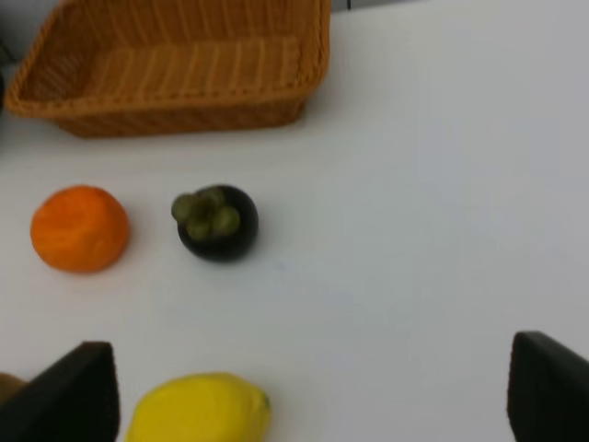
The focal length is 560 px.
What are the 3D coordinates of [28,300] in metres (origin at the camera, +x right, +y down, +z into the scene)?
(-0.210, 0.062, 0.442)

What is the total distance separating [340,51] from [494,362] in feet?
1.179

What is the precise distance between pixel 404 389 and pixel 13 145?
443 mm

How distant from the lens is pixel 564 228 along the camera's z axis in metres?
0.419

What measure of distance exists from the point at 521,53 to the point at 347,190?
235 millimetres

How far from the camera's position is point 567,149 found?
46.5 cm

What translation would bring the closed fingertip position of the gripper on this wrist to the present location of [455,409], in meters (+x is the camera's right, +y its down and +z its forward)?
(0.097, 0.087, 0.233)

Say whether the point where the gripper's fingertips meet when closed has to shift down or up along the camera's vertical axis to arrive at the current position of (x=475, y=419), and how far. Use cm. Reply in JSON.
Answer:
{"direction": "down", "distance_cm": 9.2}

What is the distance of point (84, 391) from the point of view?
0.342ft

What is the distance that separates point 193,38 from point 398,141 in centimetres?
28.2

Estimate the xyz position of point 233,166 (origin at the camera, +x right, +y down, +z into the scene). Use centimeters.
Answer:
(-5.7, -5.0, 50.4)

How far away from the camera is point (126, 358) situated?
40.0cm

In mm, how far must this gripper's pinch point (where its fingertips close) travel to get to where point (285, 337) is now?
279

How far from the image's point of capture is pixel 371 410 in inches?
14.15

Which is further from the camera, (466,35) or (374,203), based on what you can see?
(466,35)

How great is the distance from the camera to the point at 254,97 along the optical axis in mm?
465

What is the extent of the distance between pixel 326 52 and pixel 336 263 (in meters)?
0.194

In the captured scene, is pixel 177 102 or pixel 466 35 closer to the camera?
pixel 177 102

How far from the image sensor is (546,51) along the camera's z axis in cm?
54.5

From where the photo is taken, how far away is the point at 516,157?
466 millimetres

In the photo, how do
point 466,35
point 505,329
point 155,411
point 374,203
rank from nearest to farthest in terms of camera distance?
point 155,411, point 505,329, point 374,203, point 466,35

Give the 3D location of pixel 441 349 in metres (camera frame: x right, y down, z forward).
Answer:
(0.096, 0.085, 0.375)

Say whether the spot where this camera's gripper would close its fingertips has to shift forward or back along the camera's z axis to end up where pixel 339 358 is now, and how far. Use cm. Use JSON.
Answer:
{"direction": "forward", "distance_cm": 26.0}

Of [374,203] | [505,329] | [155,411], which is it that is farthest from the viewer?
[374,203]

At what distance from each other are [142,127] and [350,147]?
194mm

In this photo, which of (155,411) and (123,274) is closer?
(155,411)

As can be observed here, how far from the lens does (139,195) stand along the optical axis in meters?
0.495
